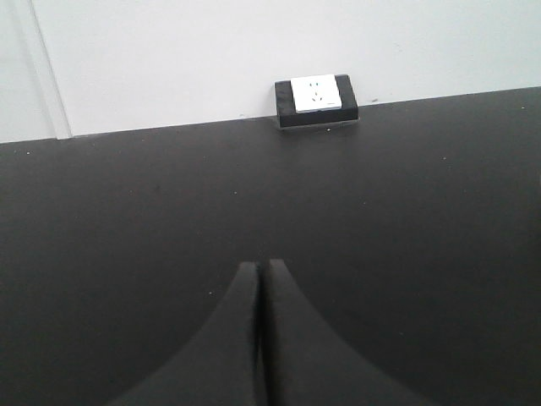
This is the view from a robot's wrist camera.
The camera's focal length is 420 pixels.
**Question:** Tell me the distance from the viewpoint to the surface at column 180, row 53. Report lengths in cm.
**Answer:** I'd estimate 80.4 centimeters.

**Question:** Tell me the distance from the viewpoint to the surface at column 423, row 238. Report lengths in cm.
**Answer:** I'd estimate 41.6 centimeters.

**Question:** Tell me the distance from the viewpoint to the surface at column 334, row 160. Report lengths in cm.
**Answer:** I'd estimate 62.0 centimeters.

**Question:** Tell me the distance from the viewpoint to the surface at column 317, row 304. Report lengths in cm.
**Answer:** I'd estimate 34.4 centimeters.

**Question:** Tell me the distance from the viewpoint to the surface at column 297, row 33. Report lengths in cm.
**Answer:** I'd estimate 80.2 centimeters.

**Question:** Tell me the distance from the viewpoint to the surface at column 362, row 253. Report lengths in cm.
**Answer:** I'd estimate 40.3 centimeters.

